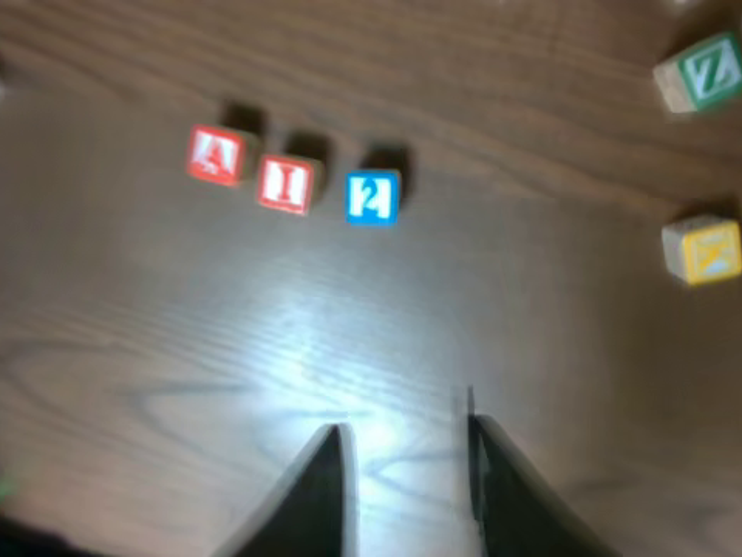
> Turning the picture a quarter turn clockwise, is the red-faced cube at <292, 175> then above or below the block at <701, 240>?
above
> Which way would you flick the red-faced cube at <292, 175>, left or right from the camera's view, to shrink its gap to the block at <701, 240>?
right
